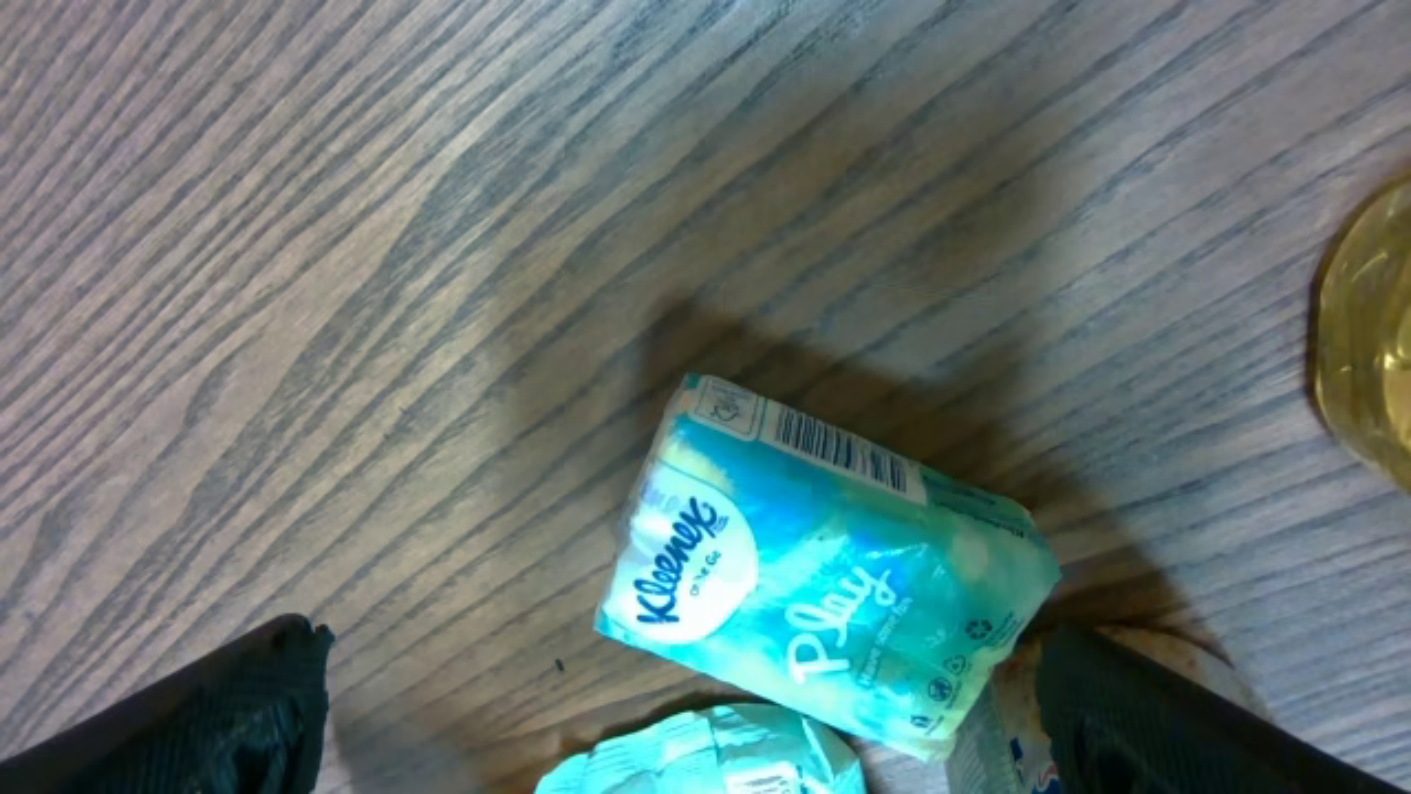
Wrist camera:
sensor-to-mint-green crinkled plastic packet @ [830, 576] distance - 12.7 centimeters
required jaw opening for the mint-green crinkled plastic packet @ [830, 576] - 7.4 centimeters
